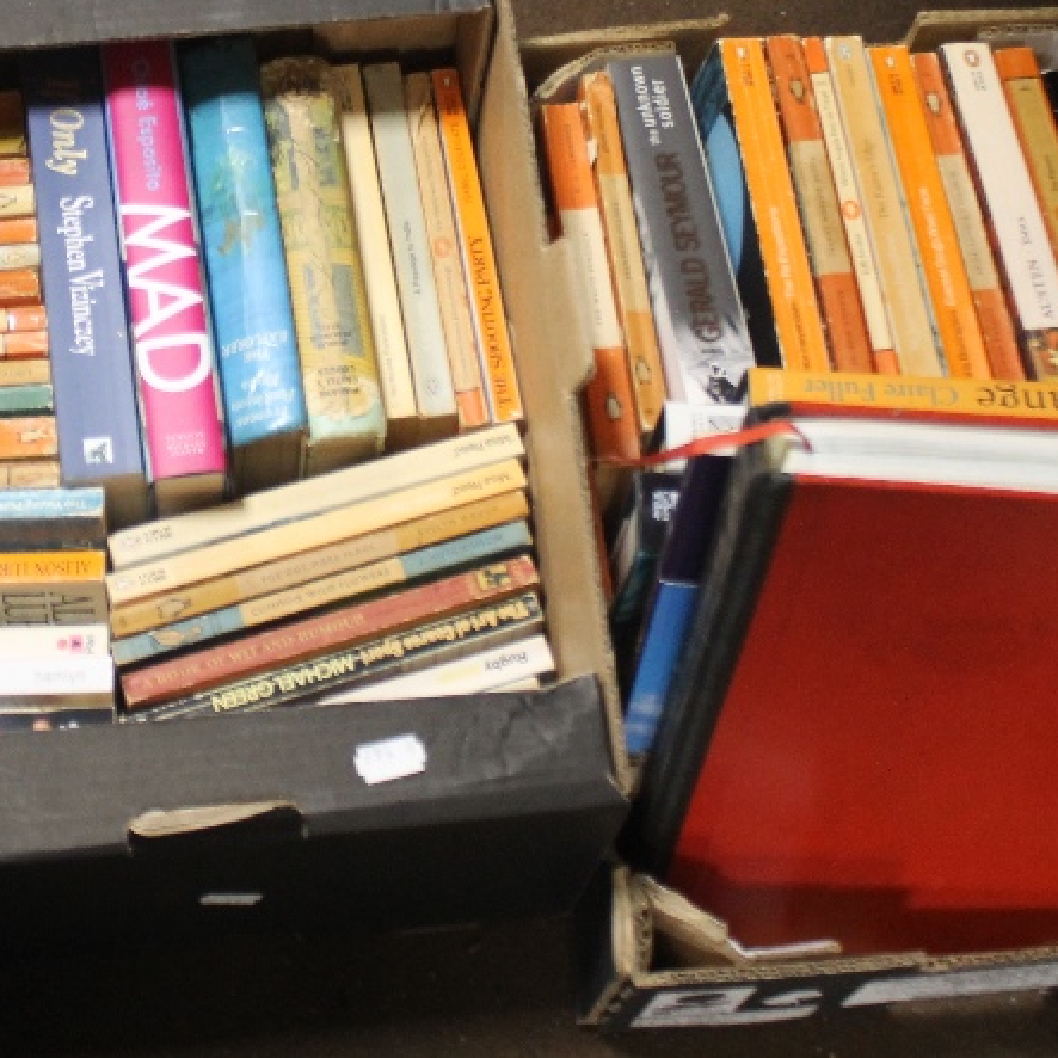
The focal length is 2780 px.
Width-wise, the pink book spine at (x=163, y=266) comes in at 30mm.
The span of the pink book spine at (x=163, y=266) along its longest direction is 184mm.
